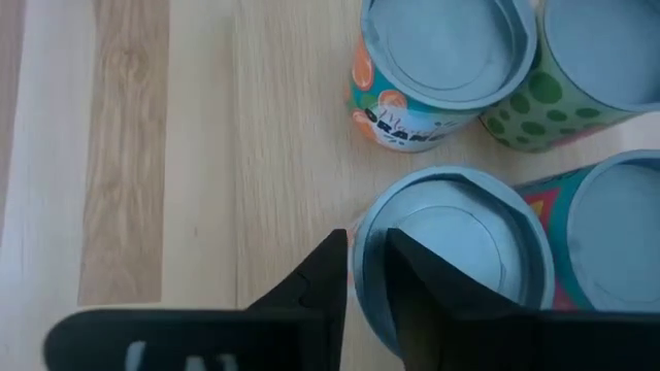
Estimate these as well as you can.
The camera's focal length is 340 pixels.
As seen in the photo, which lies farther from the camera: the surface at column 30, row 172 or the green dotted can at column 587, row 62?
the surface at column 30, row 172
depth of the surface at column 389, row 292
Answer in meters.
0.097 m
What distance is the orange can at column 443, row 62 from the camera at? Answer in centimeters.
12.0 cm
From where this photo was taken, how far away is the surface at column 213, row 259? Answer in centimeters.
19.9 cm
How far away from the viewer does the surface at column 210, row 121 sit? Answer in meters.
0.214 m
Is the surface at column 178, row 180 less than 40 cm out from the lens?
yes
